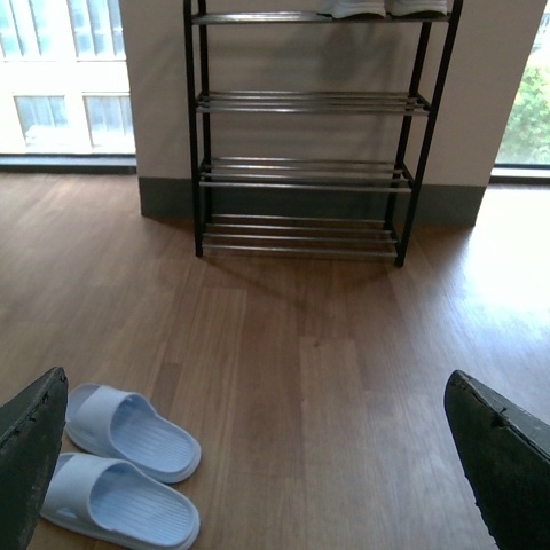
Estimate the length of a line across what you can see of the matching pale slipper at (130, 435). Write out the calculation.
Actual size: about 9.5 cm
Edges: (121, 459), (146, 398)
Apparent size = sqrt((146 - 121)^2 + (459 - 398)^2) = 66 px
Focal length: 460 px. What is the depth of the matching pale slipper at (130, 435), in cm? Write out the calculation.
Distance = focal length * actual size / apparent size = 460 * 9.5 / 66 = 66.2 cm
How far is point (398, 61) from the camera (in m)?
1.039
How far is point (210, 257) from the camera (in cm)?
111.1
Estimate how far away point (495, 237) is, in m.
1.178
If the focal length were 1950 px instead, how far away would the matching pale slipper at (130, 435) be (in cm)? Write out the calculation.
Distance = focal length * actual size / apparent size = 1950 * 9.5 / 66 = 280.7 cm
